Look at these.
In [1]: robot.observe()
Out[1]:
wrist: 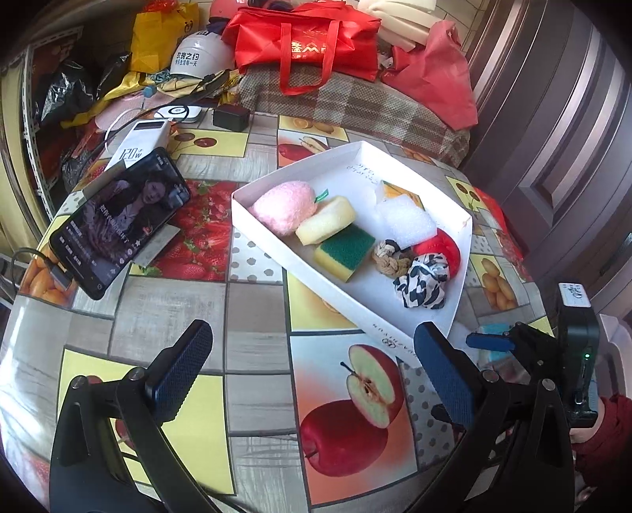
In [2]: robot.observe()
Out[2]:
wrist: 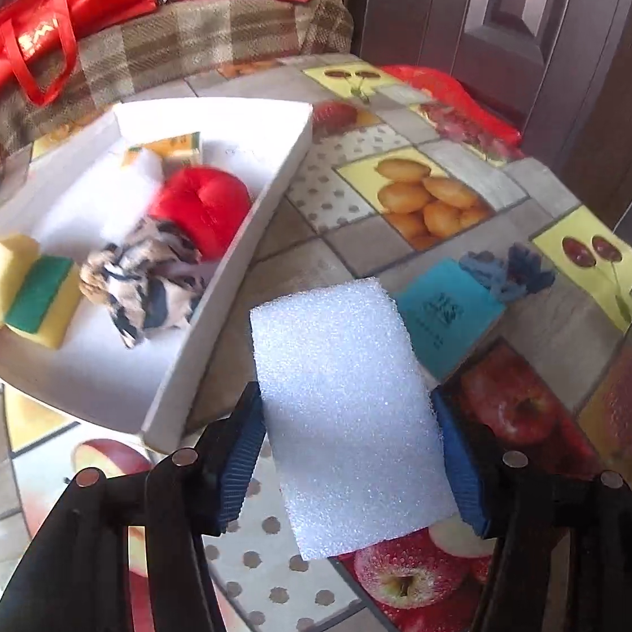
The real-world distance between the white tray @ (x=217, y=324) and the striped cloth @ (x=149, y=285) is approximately four centimetres.
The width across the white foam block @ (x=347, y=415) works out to five centimetres.
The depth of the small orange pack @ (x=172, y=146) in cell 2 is twenty-four centimetres.
